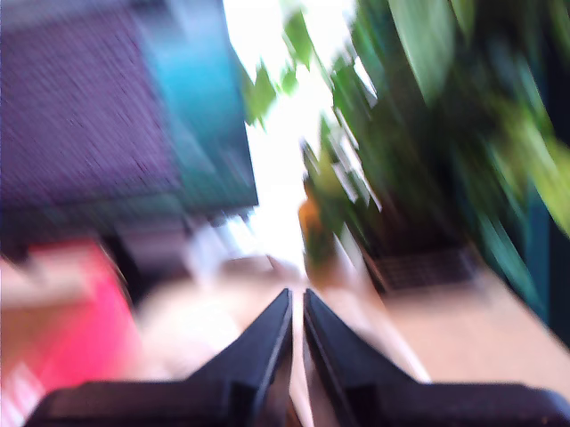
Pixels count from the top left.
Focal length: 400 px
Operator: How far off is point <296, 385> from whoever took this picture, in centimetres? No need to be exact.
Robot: Roughly 38 cm
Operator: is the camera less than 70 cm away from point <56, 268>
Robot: Yep
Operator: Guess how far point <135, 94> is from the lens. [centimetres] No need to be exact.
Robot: Roughly 46 cm
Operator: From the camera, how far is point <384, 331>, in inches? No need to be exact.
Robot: Roughly 17 in
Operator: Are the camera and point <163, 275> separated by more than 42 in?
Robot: Nope
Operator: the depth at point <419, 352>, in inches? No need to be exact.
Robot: Roughly 16 in
